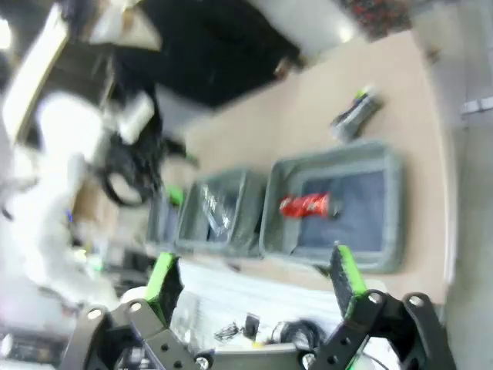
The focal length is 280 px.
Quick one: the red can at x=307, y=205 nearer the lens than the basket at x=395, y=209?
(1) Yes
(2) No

2

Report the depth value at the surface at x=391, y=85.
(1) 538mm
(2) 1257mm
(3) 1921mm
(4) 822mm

1

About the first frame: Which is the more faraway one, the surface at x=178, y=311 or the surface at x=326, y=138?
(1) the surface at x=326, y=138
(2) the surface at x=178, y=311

2

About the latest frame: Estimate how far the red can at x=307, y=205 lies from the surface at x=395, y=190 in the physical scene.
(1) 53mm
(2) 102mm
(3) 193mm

3

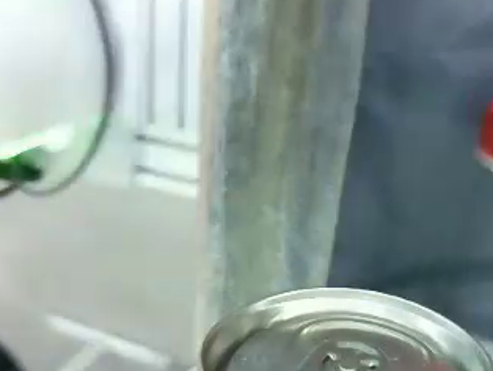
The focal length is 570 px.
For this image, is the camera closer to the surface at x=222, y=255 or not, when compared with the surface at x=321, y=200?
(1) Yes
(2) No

1

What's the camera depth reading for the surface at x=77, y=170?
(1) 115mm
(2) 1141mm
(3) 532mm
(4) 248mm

3

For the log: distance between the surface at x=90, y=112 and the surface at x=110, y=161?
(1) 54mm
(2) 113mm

1

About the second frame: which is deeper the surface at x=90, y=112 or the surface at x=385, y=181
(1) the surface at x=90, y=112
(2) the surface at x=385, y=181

1

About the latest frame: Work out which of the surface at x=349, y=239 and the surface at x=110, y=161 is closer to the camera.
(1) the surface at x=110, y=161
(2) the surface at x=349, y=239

2

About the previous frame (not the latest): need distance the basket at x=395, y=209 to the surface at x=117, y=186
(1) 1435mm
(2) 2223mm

2

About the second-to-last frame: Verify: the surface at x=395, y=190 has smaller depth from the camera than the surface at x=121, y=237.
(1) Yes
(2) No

1

